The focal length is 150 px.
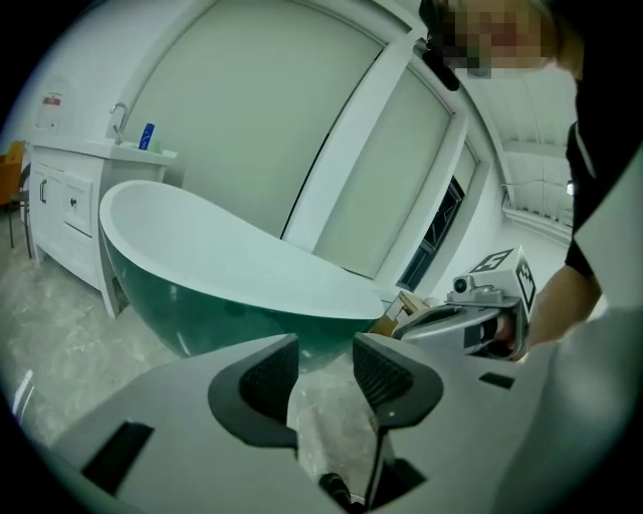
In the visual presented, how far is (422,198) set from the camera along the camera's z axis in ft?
3.978

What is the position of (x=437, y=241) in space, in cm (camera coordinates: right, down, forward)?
(148.4, -22.8, 168.7)

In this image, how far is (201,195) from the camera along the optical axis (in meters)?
0.780

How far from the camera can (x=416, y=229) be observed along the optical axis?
1.217 metres

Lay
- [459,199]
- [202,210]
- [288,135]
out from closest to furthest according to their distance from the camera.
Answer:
[202,210] < [288,135] < [459,199]

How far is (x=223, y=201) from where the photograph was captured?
0.848 meters

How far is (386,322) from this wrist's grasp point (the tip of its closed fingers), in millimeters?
1253

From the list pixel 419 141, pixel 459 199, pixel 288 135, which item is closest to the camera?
pixel 288 135

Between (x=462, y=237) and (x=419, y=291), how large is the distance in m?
0.875

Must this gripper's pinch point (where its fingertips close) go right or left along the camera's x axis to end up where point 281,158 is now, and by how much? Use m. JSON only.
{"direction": "left", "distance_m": 0.272}

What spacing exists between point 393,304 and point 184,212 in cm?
147.7

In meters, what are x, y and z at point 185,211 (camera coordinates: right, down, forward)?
(-0.637, -0.222, 0.544)

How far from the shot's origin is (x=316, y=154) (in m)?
0.907

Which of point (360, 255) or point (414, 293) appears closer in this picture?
point (360, 255)

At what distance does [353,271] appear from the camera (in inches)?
54.55

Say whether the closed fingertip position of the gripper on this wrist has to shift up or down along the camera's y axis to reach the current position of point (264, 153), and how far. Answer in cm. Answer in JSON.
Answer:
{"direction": "up", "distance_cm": 72.3}

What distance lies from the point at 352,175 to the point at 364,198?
20.4 centimetres

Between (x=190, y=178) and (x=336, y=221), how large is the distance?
41.88 inches

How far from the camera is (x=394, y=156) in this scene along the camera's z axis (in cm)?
104.3

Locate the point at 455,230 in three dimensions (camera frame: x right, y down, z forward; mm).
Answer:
(1661, -359, 1528)

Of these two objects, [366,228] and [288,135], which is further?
[366,228]

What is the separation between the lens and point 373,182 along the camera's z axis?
1096 millimetres

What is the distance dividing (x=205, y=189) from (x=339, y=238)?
102.3 centimetres

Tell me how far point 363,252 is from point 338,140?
90.5 centimetres

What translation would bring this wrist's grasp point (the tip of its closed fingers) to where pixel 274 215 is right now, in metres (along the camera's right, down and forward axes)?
(-0.338, -0.354, 0.882)

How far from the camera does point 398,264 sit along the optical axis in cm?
129.9
